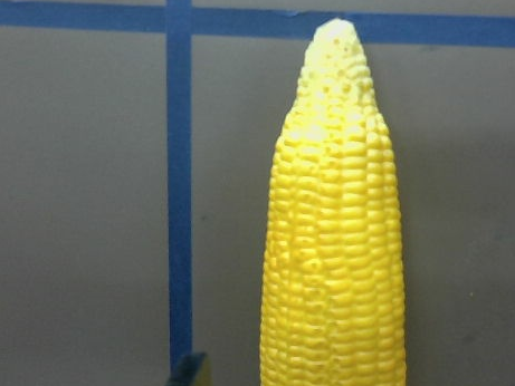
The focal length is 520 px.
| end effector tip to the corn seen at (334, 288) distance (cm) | 3 |
